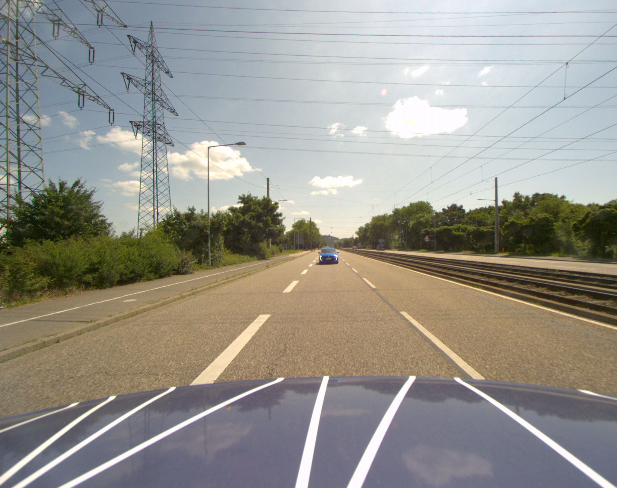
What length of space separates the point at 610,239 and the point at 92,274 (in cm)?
3725

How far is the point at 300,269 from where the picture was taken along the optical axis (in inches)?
755

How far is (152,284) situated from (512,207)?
6500 cm

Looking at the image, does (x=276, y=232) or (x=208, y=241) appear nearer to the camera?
(x=208, y=241)

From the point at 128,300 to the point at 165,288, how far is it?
223cm

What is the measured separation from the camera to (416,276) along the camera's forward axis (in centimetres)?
1257

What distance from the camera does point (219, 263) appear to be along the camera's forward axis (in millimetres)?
19581

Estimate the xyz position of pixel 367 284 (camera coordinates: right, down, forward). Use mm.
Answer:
(2545, 1721, 10602)

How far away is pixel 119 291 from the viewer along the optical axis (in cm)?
1002

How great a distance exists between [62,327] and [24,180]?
28.3 meters

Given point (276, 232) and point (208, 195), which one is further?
point (276, 232)

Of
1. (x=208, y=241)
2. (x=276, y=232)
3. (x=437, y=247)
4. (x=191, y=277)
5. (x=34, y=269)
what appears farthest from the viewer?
(x=437, y=247)

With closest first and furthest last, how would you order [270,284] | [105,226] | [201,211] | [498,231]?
[270,284]
[201,211]
[105,226]
[498,231]

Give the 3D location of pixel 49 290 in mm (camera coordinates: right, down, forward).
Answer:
(-7967, 1445, 8497)

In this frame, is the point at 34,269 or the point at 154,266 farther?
the point at 154,266

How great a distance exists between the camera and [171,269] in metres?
13.6

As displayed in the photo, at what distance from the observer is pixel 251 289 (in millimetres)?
10839

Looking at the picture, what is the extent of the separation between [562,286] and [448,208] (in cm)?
6850

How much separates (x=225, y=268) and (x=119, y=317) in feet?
43.2

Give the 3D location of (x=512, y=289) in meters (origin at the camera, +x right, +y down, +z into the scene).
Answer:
(7.63, 1.69, 8.96)

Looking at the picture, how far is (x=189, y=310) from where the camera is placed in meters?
7.50

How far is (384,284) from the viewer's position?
1038 cm

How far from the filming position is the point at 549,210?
30900 mm
